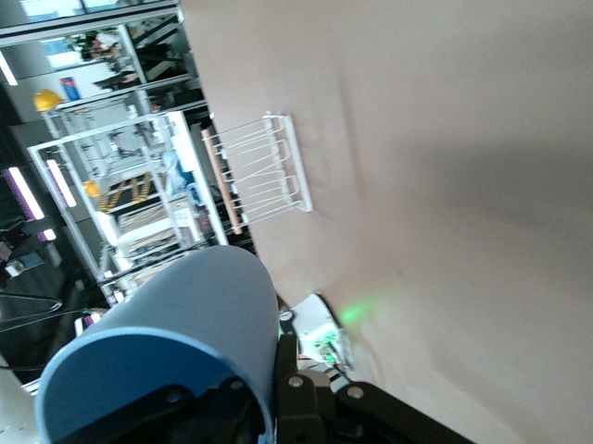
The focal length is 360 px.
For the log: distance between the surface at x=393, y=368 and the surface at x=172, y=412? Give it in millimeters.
764 mm
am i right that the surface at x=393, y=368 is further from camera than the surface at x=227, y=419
Yes
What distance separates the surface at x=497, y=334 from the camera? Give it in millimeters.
457 mm
